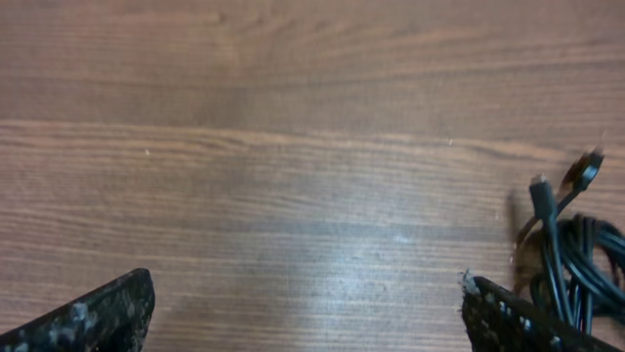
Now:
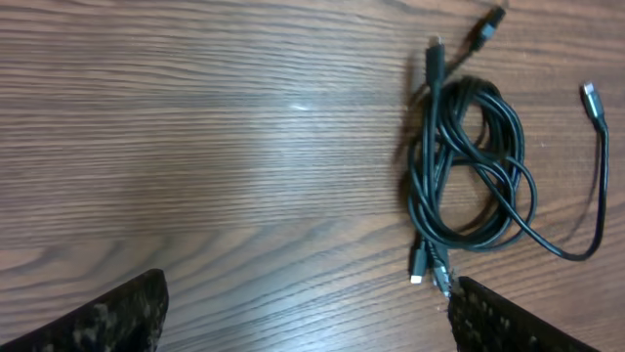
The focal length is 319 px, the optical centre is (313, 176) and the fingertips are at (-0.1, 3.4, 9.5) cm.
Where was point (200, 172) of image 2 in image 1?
[302, 300]
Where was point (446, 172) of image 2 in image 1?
[588, 321]
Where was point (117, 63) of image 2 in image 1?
[243, 192]
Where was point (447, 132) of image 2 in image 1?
[579, 271]
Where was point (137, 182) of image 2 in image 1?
[240, 305]
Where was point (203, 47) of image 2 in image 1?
[317, 182]
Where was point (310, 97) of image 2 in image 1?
[413, 230]
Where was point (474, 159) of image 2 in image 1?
[621, 307]
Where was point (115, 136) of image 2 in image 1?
[228, 256]
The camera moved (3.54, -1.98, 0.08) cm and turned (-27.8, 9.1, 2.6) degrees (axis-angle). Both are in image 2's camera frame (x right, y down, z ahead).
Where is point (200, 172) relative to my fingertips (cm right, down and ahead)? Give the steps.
In image 1: (302, 300)
Lens distortion: small
With the camera's turn undone = (302, 300) rotated by (27.8, -9.1, -2.6) degrees = (254, 141)
Shift in x = 254 - 200 = 54 px
Pixels from centre = 254 - 313 = -59 px
Depth = (focal length * move right - pixels from centre * move ahead) / shift = (319 * 3.54 - (-59) * 0.08) / 54 = (1129.26 - (-4.72)) / 54 = 1133.98 / 54 = 21.0 cm
Right of the camera = (x - centre x) * depth / focal length = (200 - 313) * 21.0 / 319 = -7.4 cm
Down from the camera = (y - centre y) * depth / focal length = (172 - 176) * 21.0 / 319 = -0.3 cm
From the fingertips = (right, down, depth) - fingertips = (-7.4, -0.3, 21.0) - (-0.1, 3.4, 9.5) = (-7.3, -3.7, 11.5) cm
Between the fingers? no
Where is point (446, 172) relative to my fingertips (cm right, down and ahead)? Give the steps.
In image 1: (588, 321)
Lens distortion: small
With the camera's turn undone = (588, 321) rotated by (27.8, -9.1, -2.6) degrees = (495, 142)
Shift in x = 495 - 446 = 49 px
Pixels from centre = 495 - 313 = 182 px
Depth = (focal length * move right - pixels from centre * move ahead) / shift = (319 * 3.54 - 182 * 0.08) / 49 = (1129.26 - 14.56) / 49 = 1114.7 / 49 = 22.7 cm
Right of the camera = (x - centre x) * depth / focal length = (446 - 313) * 22.7 / 319 = 9.5 cm
Down from the camera = (y - centre y) * depth / focal length = (172 - 176) * 22.7 / 319 = -0.3 cm
From the fingertips = (right, down, depth) - fingertips = (9.5, -0.3, 22.7) - (-0.1, 3.4, 9.5) = (9.6, -3.7, 13.2) cm
Between the fingers? no
